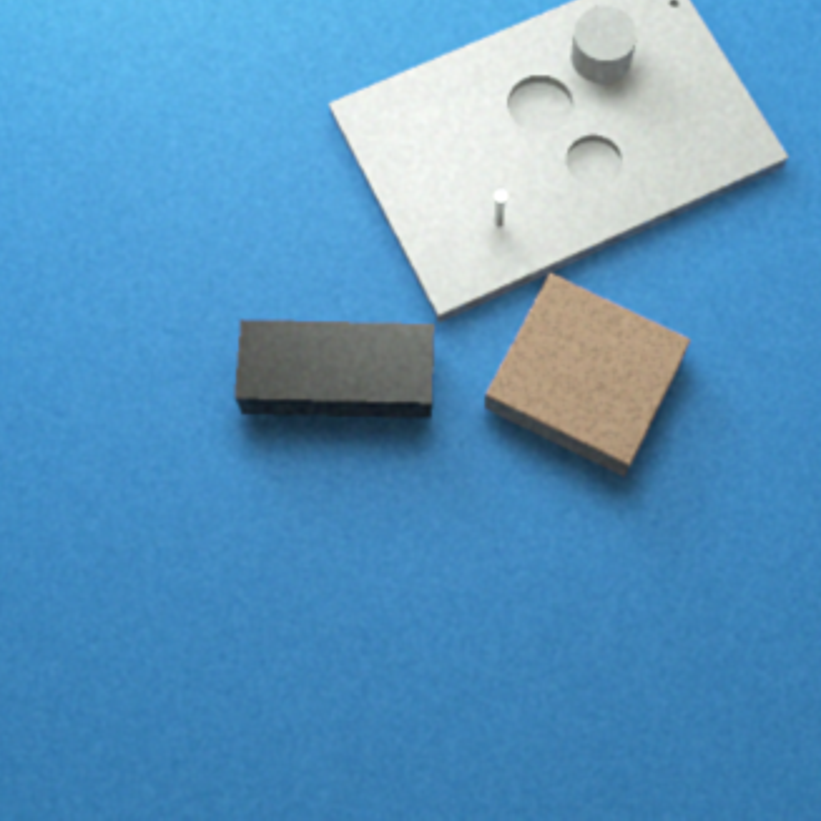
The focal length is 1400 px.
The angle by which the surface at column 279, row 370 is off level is 0 degrees.
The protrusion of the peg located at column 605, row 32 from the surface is 2.4 cm.
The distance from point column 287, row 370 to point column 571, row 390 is 14.1 cm.
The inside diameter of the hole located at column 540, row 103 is 3.6 cm.
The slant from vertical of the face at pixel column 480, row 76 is 90 degrees.
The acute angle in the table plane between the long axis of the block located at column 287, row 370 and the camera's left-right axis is 2 degrees.
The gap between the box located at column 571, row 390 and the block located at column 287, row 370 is 2.6 cm.
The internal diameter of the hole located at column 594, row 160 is 3.1 cm.
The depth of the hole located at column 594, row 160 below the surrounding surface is 0.7 cm.
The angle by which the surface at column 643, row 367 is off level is 0 degrees.
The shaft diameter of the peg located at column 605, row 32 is 3.4 cm.
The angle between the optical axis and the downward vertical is 18 degrees.
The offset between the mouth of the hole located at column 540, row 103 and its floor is 0.8 cm.
